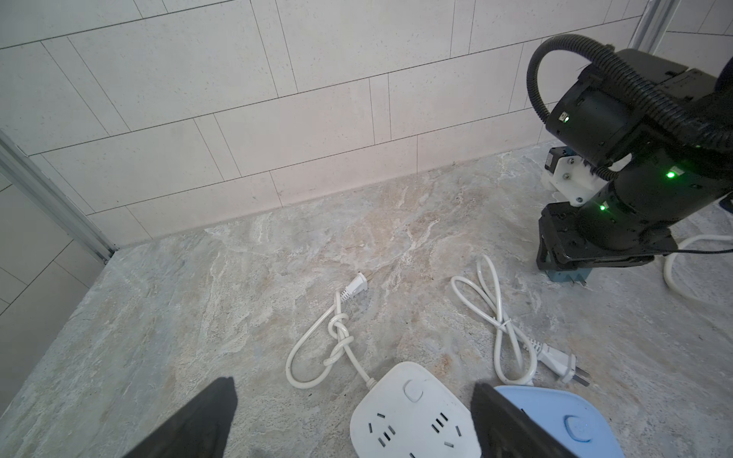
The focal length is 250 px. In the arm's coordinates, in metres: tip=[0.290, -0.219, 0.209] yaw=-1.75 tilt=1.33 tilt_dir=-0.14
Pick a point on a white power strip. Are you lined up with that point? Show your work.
White power strip: at (410, 420)
Spot straight below the gripper: below the picture
Error right in the picture ~ 0.031 m
Error up in the picture ~ 0.040 m
Picture right, in the arm's axes = (cos(yaw), sin(yaw)) = (cos(-1.75), sin(-1.75)) = (-0.178, -0.984)
Picture up, in the arm's axes = (-sin(yaw), cos(yaw)) = (0.984, -0.178)
Move = error right * picture right + error up * picture up = 0.031 * (-0.178, -0.984) + 0.040 * (0.984, -0.178) = (0.034, -0.038) m
Goal = tip + move = (0.290, -0.219) + (0.034, -0.038) = (0.324, -0.257) m
Length of the move = sqrt(0.034**2 + (-0.038)**2) = 0.051 m
Lined up (within 0.02 m)? 0.051 >= 0.02, so no
